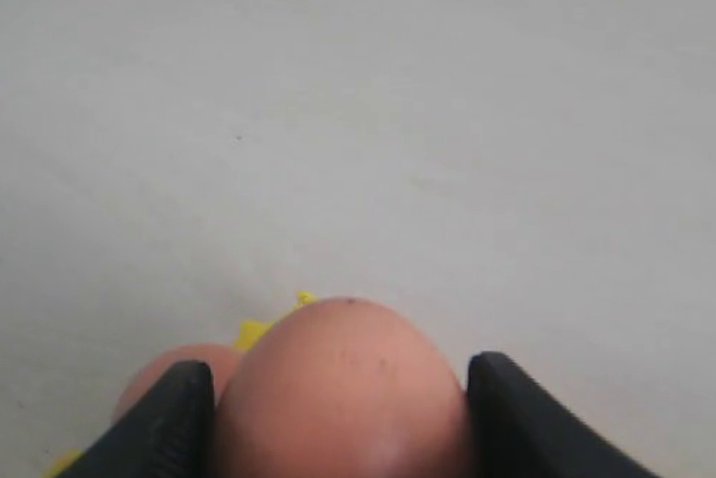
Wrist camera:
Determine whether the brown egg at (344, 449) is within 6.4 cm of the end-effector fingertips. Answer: Yep.
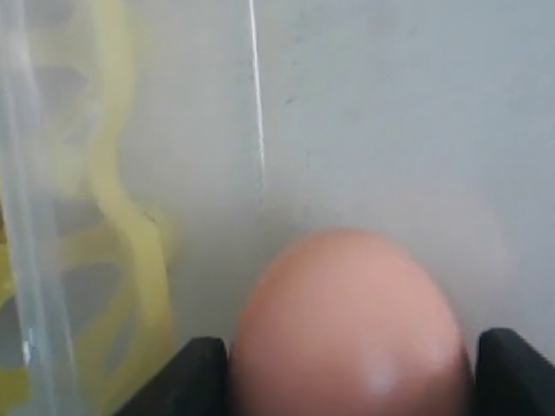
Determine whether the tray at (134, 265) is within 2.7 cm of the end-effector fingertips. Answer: Nope.
